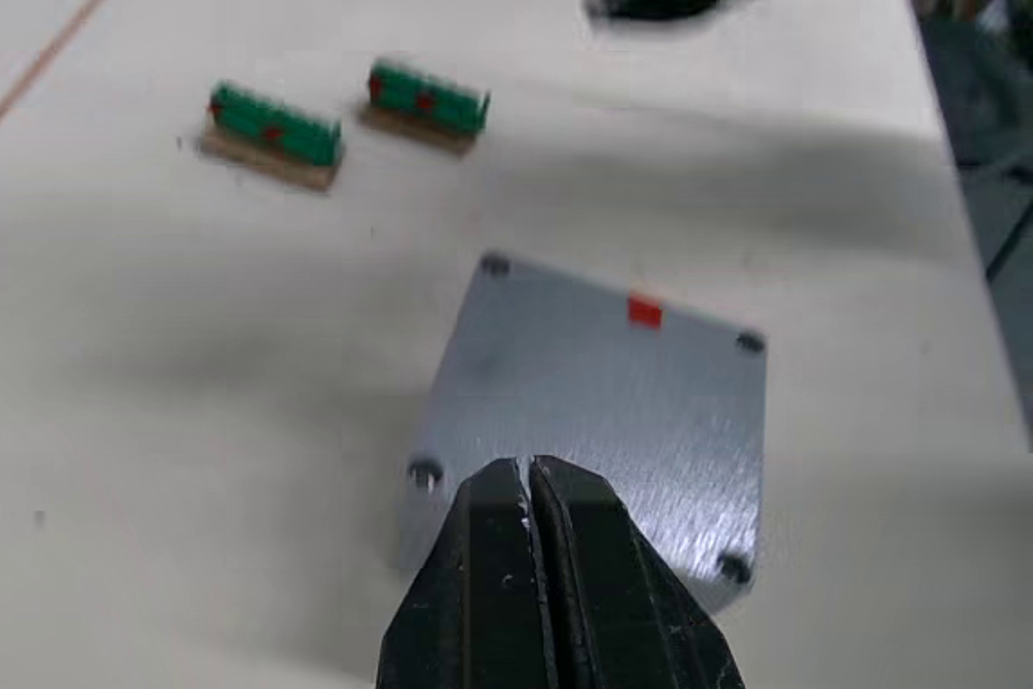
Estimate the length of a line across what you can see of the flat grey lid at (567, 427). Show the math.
Actual size ≈ 7.7 cm
Endpoints: (426, 408), (763, 454)
Size in pixels = √((763 − 426)² + (454 − 408)²) = 340 px
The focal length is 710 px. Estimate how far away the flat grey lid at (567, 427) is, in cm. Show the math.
Depth = focal length × actual size ÷ size in pixels = 710 × 7.7 ÷ 340 = 16.1 cm
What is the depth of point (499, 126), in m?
0.29
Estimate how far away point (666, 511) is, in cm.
14.9
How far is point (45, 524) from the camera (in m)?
0.18
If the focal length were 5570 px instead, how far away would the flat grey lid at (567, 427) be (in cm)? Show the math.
Depth = focal length × actual size ÷ size in pixels = 5570 × 7.7 ÷ 340 = 126.1 cm
